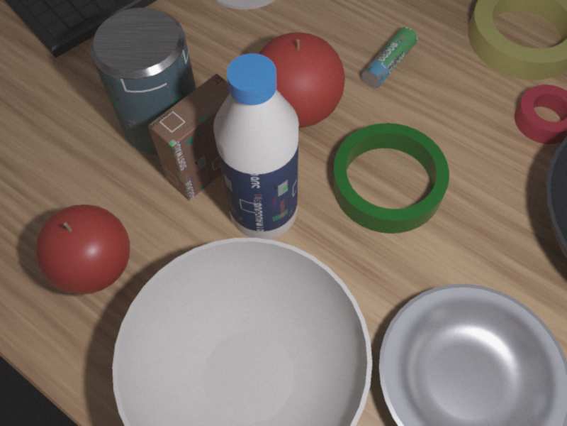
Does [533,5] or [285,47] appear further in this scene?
[533,5]

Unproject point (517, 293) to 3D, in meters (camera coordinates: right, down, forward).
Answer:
(0.186, 0.064, 0.469)

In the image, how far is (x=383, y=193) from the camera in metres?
0.514

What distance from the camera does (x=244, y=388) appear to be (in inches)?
17.05

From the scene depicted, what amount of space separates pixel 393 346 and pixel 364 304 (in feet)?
0.153

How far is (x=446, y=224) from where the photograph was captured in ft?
1.638

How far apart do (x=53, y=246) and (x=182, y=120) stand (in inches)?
5.21

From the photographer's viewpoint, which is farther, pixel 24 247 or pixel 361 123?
pixel 361 123

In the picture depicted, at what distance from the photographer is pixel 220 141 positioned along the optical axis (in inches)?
15.53

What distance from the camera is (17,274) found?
48.3 centimetres

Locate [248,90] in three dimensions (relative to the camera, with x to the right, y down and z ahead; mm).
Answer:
(-21, -73, 350)

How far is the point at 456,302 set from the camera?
0.448m

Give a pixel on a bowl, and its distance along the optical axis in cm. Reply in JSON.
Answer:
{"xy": [472, 362], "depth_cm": 44.0}

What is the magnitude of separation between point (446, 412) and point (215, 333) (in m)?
0.179

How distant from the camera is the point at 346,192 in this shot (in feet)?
1.600

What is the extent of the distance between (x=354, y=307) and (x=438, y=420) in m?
0.107

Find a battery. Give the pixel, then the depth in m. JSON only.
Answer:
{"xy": [389, 57], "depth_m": 0.561}

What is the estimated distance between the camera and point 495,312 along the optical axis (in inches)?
17.52

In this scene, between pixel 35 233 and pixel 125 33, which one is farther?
pixel 35 233
